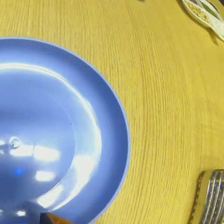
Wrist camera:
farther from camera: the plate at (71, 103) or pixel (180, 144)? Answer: pixel (180, 144)
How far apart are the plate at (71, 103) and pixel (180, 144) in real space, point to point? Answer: 15.3 centimeters
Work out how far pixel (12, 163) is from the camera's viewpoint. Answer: 17.2 centimeters
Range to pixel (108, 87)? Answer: 21.0 centimeters
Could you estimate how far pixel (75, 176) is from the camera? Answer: 19.3 centimeters
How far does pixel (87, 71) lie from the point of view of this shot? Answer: 21.1 centimeters
